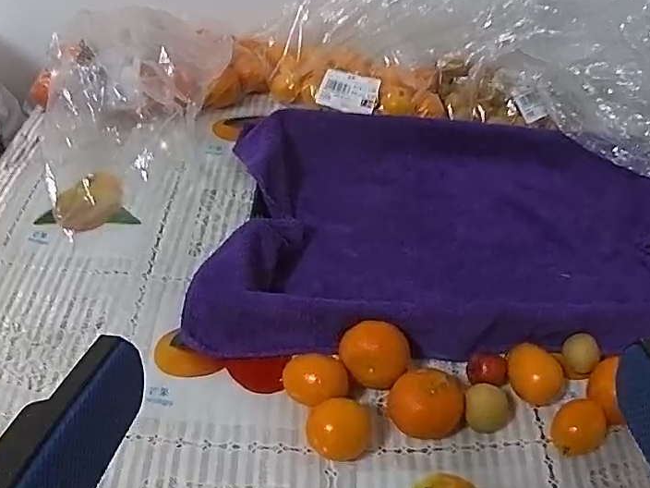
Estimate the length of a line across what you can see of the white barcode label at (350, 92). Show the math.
True size ≈ 5.7 cm
Edge pixels: (319, 85), (377, 99)
Size in pixels = √((377 - 319)² + (99 - 85)²) = 60 px
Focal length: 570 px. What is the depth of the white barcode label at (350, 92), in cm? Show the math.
Distance = focal length × true size / size in pixels = 570 × 5.7 / 60 = 54.1 cm
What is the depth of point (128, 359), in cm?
9.9
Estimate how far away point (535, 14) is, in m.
0.524
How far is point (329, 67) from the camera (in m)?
0.549
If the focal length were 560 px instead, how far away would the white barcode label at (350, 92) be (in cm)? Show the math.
Distance = focal length × true size / size in pixels = 560 × 5.7 / 60 = 53.2 cm
